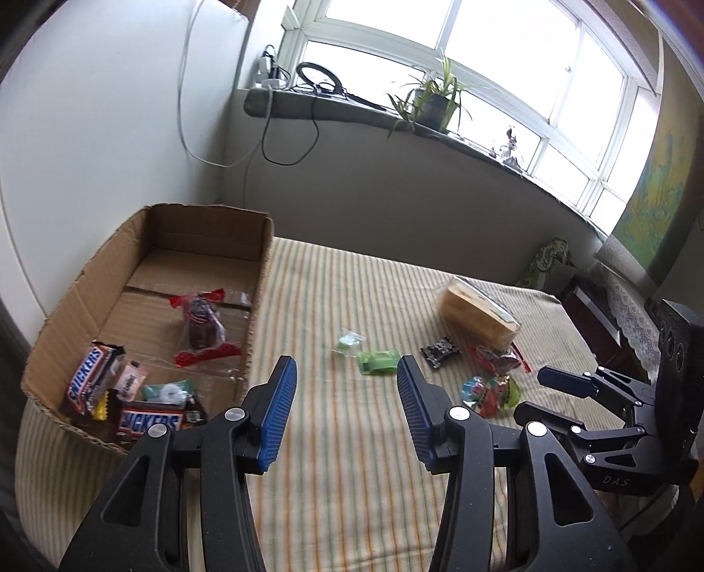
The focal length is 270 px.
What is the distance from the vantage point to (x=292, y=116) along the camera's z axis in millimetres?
567

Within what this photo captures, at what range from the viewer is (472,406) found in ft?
0.741

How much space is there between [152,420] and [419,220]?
78.6 centimetres

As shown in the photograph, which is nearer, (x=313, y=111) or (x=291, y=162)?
(x=313, y=111)

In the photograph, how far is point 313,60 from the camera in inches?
38.90

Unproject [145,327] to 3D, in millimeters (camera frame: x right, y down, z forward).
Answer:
(-189, 33, 202)

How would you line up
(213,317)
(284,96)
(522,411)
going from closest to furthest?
(522,411), (213,317), (284,96)

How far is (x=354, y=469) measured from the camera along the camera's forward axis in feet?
0.559

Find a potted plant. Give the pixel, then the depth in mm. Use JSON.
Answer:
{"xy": [433, 103], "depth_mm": 566}

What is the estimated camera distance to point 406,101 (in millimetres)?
533

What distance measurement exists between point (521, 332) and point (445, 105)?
23.75 inches

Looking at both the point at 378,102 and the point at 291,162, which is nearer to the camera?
the point at 291,162

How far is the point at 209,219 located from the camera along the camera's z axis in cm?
27.7

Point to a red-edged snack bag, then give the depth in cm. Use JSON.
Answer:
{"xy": [202, 327], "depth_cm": 19.3}

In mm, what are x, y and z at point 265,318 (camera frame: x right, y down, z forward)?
(-81, 26, 261)

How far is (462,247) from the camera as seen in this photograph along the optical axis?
2.737ft

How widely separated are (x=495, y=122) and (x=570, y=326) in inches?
55.21

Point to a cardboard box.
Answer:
(88, 281)

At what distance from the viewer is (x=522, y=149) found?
1303 millimetres

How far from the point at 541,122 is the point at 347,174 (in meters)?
1.526
